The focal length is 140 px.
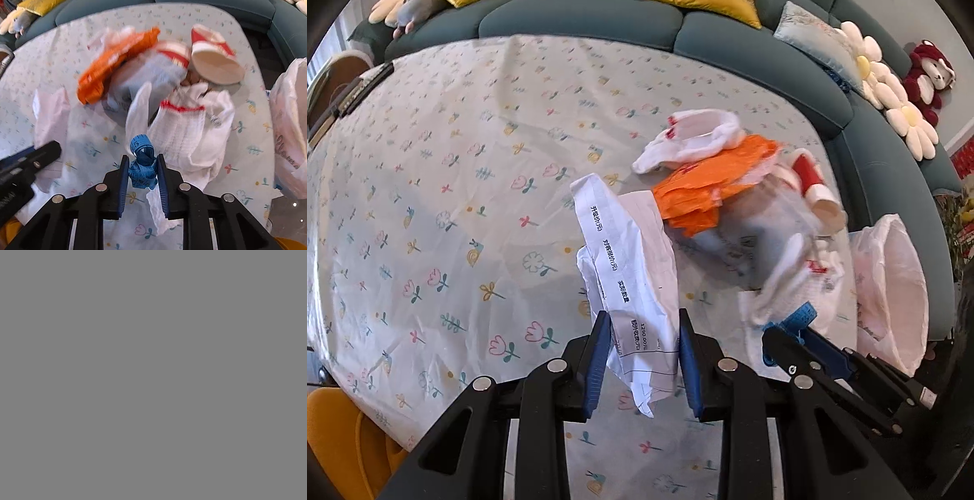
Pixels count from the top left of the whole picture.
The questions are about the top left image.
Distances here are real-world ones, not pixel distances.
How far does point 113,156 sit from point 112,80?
90 millimetres

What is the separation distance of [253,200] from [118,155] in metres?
0.173

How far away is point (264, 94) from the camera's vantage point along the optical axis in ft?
0.542

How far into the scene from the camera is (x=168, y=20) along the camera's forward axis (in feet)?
0.841

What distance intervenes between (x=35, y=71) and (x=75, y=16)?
2.166 ft

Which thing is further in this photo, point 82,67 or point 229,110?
point 82,67

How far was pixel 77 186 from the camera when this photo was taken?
0.519 feet

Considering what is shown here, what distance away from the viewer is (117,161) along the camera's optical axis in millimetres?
164

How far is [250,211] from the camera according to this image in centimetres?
11.8

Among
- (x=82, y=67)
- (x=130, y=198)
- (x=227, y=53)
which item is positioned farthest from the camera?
(x=82, y=67)

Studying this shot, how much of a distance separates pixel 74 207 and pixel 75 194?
0.120 metres

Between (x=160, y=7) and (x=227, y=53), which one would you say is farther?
(x=160, y=7)

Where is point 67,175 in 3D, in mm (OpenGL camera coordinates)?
(-115, -70, -165)

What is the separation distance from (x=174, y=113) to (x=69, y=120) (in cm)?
16.3

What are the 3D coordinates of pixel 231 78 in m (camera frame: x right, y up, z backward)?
(0.106, 0.062, -0.169)

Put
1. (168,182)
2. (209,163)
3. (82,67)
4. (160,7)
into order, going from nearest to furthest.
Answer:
(168,182) < (209,163) < (82,67) < (160,7)

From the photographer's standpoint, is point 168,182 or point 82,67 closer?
point 168,182

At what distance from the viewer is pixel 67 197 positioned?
0.506 ft

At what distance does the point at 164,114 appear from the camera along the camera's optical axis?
0.406 ft

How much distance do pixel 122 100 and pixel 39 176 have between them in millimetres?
118

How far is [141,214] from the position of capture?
0.139 meters

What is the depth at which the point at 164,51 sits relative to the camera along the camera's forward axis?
16.0 cm

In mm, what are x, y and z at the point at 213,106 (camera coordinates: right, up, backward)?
(59, 17, -134)
